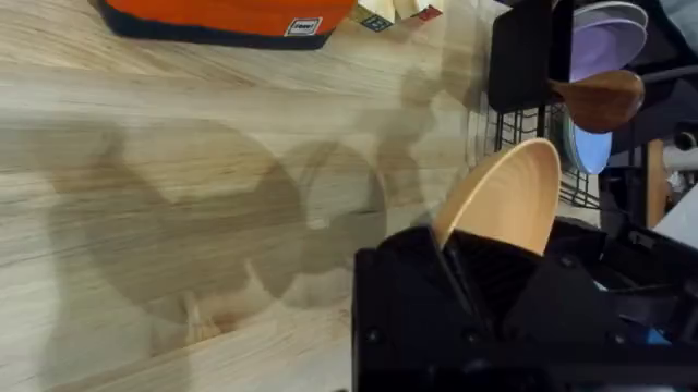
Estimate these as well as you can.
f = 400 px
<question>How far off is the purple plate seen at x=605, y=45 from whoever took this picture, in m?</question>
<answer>Approx. 0.661 metres</answer>
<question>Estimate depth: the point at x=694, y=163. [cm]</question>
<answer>Approx. 165.0 centimetres</answer>
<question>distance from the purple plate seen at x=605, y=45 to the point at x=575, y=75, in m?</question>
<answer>Approx. 0.075 metres</answer>
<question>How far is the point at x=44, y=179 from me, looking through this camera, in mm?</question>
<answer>Approx. 281 millimetres</answer>
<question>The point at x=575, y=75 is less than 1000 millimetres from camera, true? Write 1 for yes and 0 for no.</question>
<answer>1</answer>
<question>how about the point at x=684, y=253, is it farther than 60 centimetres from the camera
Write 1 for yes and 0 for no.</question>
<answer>0</answer>
